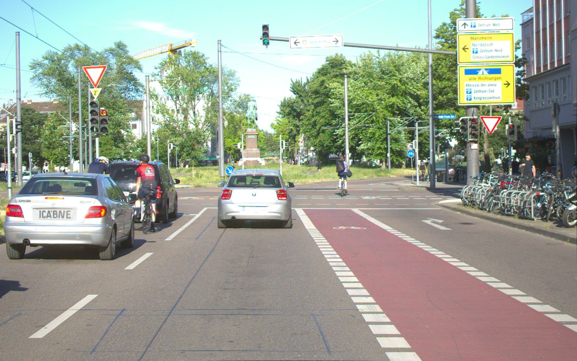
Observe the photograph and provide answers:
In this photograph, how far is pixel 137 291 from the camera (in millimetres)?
12560

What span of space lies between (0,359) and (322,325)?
3189 millimetres

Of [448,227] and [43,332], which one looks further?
[448,227]

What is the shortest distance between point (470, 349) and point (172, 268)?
737 cm

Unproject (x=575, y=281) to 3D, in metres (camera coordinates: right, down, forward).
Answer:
(3.91, 1.40, 13.94)

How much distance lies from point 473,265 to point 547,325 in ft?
20.0

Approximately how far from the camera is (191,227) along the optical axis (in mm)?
24955

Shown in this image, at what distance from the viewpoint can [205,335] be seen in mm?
9271

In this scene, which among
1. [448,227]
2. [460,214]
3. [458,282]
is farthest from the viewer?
[460,214]

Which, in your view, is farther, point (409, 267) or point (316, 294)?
point (409, 267)

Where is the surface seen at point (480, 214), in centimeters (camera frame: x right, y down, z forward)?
(581, 112, 3078)

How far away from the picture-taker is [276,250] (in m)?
18.6

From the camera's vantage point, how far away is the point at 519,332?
961 centimetres

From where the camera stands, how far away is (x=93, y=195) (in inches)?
629

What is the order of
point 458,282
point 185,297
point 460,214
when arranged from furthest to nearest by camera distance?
point 460,214 > point 458,282 > point 185,297

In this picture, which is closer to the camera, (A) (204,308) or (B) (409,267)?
(A) (204,308)

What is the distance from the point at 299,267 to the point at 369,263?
118cm

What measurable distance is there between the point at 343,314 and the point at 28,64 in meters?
66.2

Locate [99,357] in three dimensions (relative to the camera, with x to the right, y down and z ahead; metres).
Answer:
(-1.51, 1.44, 8.30)

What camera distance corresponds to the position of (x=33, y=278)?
13840 mm

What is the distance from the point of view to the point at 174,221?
87.0 ft

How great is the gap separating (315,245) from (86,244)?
5424 mm

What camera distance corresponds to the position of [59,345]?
8780 millimetres
